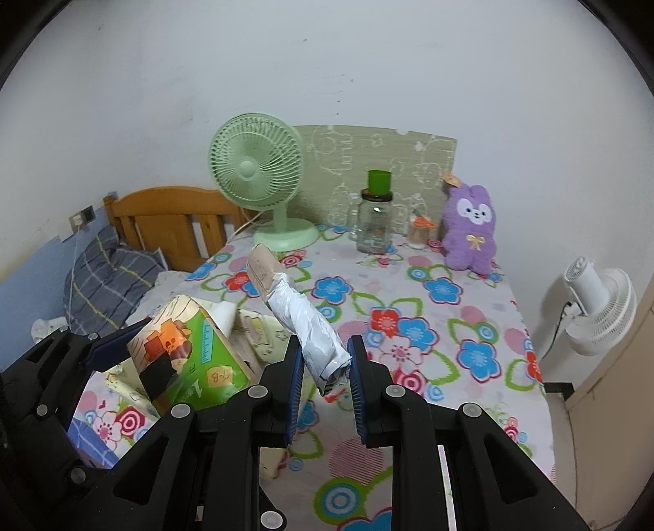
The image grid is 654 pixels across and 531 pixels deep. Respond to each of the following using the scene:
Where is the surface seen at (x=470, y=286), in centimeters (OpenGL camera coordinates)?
(31.0, -1.4, -47.2)

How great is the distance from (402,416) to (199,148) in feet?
2.942

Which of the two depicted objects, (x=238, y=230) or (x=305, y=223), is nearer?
(x=305, y=223)

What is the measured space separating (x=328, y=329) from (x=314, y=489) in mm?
216

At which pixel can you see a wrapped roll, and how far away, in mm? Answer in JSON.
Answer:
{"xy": [294, 311], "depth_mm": 115}

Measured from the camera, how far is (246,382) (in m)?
0.105

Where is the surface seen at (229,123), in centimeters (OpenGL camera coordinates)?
(-18.9, 31.1, -40.5)

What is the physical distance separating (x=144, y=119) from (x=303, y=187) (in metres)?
0.751

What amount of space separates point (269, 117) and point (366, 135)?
272mm

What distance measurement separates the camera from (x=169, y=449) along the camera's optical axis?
48 mm

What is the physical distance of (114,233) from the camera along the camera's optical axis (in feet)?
3.133

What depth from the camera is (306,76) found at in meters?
0.492

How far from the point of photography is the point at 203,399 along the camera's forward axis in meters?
0.098

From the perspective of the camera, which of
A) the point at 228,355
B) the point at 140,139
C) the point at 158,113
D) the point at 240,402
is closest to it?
the point at 240,402

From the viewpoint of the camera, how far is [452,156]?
517mm

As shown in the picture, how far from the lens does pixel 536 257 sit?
0.565 metres

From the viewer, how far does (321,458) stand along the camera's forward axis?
0.735 ft

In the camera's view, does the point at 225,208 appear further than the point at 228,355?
Yes
